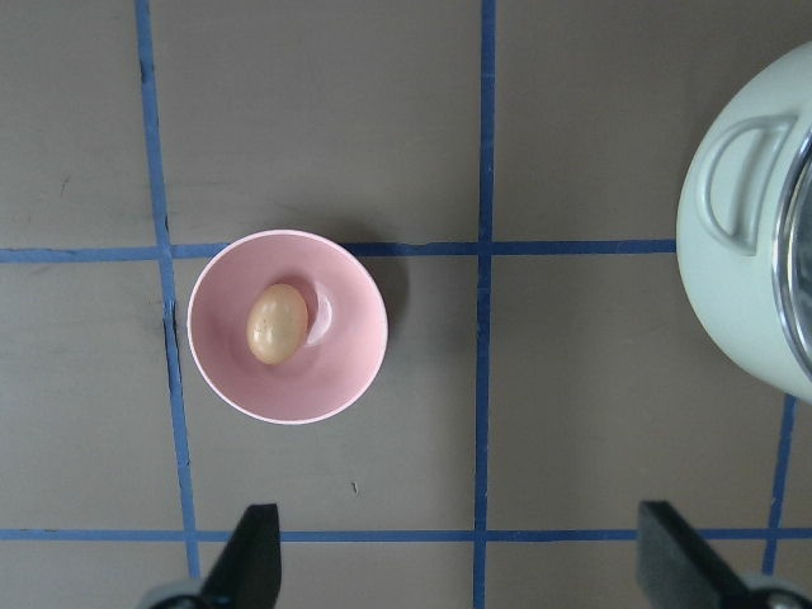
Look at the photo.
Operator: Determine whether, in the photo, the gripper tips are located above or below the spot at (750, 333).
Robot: In the photo, the gripper tips are below the spot at (750, 333).
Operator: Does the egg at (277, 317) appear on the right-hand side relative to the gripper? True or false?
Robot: False.
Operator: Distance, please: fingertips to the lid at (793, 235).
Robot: Close to 257 millimetres.
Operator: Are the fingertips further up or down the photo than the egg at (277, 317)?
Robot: The fingertips are further down in the photo.
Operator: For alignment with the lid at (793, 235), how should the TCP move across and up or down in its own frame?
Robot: You'd move 189 millimetres to the right and 79 millimetres up.
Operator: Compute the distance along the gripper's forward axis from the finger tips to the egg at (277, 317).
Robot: About 259 millimetres along the axis.
